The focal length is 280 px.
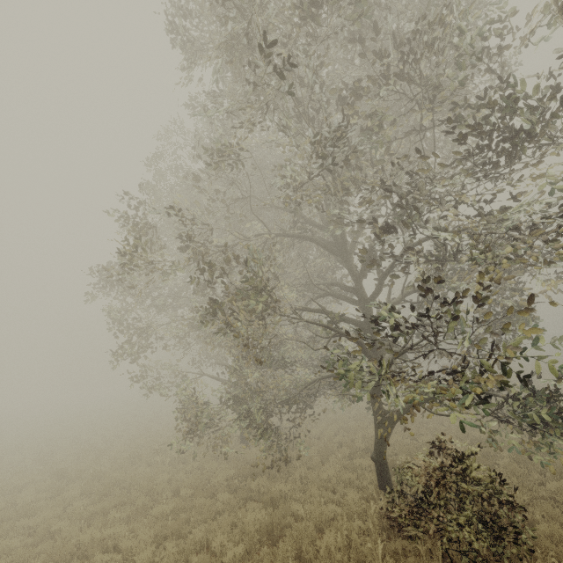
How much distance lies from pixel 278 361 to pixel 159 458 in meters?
8.57

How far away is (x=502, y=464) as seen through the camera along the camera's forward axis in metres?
9.07

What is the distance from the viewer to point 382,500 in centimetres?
773

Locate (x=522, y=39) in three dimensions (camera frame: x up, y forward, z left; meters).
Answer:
(4.49, 5.21, -4.45)

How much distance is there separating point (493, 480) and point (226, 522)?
653 cm

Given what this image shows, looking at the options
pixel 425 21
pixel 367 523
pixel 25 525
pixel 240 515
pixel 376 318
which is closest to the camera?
pixel 376 318

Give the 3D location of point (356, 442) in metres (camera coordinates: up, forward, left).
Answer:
(-7.58, 13.21, -3.53)

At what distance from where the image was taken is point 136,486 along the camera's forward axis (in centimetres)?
1110

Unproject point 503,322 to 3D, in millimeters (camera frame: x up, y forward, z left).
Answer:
(-1444, 9938, -7841)

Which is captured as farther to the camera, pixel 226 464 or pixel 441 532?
pixel 226 464

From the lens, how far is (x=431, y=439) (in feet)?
43.7

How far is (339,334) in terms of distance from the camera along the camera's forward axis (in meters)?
8.27

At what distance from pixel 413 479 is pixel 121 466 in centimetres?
1414

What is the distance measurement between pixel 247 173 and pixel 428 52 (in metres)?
5.87

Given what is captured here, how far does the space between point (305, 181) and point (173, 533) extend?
32.8ft

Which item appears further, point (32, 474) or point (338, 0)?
point (32, 474)

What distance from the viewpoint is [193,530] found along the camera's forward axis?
7973mm

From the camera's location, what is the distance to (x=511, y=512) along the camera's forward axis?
5.31 m

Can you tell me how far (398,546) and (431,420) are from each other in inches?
439

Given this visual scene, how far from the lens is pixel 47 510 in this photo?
9.74 m

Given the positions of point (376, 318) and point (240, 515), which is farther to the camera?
point (240, 515)

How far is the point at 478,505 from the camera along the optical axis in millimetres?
5195

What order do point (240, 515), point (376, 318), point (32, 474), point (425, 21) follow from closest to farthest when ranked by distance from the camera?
point (376, 318) → point (425, 21) → point (240, 515) → point (32, 474)
